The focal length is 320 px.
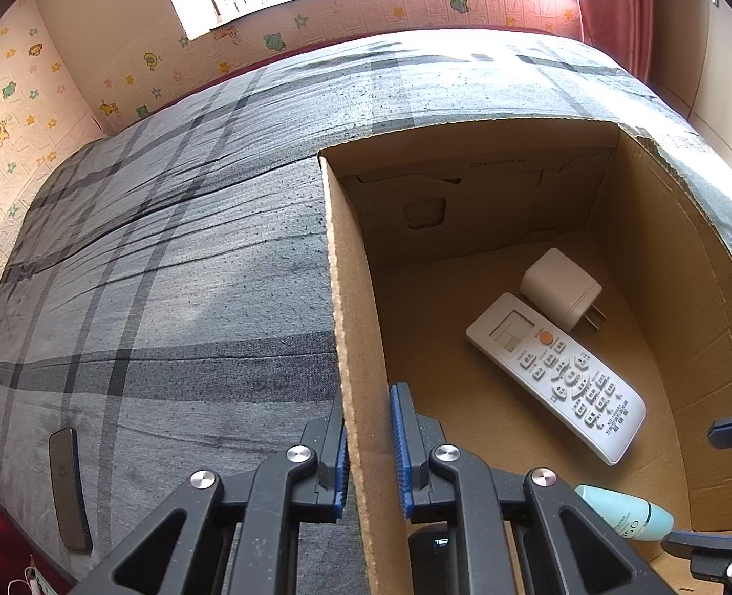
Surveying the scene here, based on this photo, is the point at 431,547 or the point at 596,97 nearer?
the point at 431,547

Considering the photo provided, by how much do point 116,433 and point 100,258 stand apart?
0.323 m

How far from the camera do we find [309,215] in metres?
0.307

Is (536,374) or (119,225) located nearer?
(536,374)

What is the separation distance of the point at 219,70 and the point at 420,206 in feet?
4.239

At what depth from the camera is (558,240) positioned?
233mm

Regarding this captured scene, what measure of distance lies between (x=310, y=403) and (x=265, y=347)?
6.1 cm

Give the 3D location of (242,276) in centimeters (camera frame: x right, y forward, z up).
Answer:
(-11.8, 28.4, 2.1)

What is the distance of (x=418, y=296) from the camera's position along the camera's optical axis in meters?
0.231

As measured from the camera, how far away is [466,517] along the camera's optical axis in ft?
0.177

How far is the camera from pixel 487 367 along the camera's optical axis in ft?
0.633

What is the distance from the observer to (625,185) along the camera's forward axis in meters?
0.165

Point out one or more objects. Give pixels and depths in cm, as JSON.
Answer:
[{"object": "grey plaid cloth", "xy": [170, 266], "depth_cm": 32.0}]

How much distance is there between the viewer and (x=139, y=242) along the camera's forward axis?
0.367 metres

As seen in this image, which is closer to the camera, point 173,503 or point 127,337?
point 173,503

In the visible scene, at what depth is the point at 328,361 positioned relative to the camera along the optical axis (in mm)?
219

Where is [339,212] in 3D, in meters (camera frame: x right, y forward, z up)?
(-0.013, 0.148, 0.041)

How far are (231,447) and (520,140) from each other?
0.287 meters
